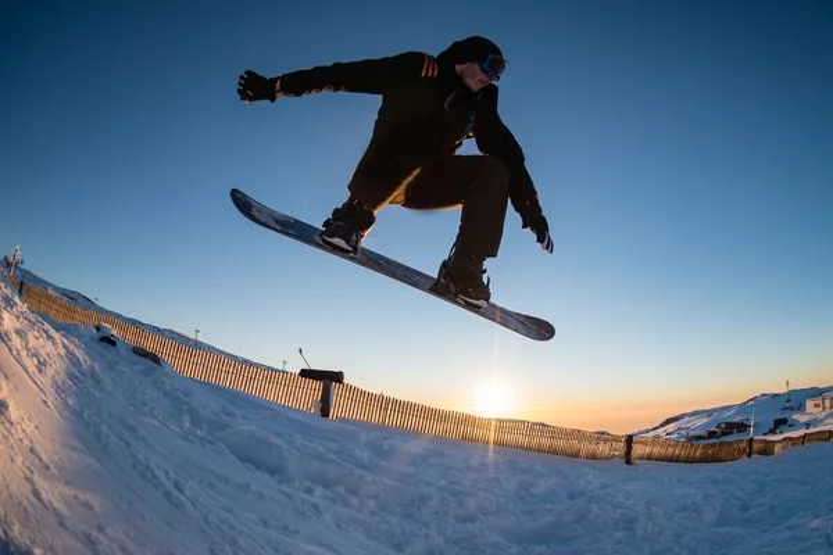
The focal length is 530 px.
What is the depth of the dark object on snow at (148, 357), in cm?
721.1
